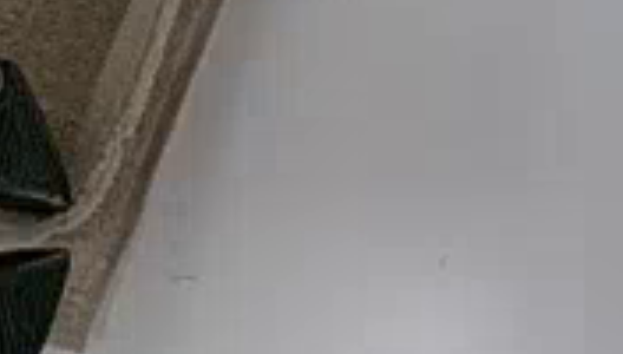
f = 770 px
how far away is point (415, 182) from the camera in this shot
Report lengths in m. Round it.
0.32
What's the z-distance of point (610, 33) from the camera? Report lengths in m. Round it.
0.37
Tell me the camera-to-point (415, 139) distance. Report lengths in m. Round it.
0.32
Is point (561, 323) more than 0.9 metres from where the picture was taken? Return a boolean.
false
